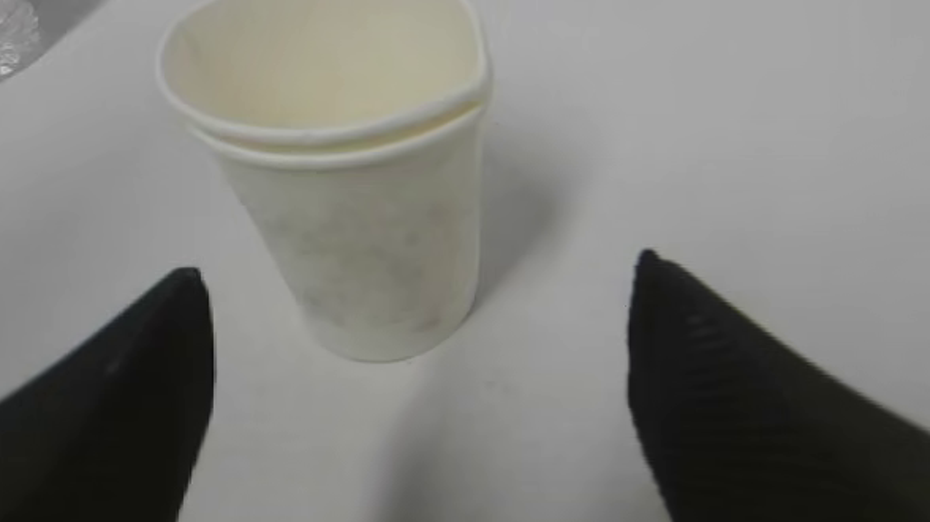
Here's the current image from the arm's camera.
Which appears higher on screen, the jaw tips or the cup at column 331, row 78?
The cup at column 331, row 78
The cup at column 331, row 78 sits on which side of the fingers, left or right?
Left
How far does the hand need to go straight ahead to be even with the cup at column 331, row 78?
0.105 m
